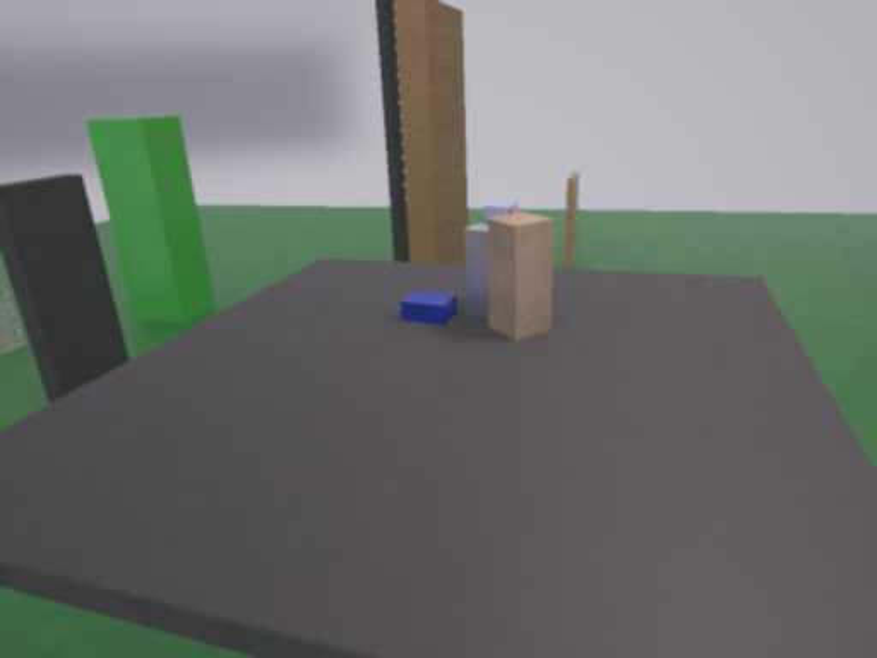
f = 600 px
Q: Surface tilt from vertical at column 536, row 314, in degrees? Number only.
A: 0
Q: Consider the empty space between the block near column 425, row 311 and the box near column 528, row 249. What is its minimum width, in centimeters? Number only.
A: 6.5
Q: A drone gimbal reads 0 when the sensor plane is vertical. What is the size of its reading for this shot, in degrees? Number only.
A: 21
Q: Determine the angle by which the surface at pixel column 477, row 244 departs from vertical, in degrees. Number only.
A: 0
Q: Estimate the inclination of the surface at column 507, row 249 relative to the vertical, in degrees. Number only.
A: 0
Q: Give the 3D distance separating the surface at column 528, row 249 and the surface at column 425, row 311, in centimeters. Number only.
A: 18.8
